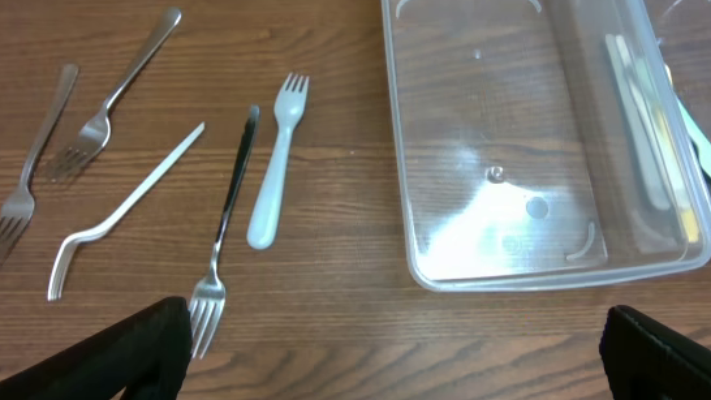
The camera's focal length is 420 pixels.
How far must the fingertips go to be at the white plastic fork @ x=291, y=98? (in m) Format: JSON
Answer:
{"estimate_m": 0.302}
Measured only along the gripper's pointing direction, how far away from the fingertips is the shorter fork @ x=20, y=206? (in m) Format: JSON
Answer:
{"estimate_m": 0.212}
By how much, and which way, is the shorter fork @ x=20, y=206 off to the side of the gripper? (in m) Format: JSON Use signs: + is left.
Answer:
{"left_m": 0.298}
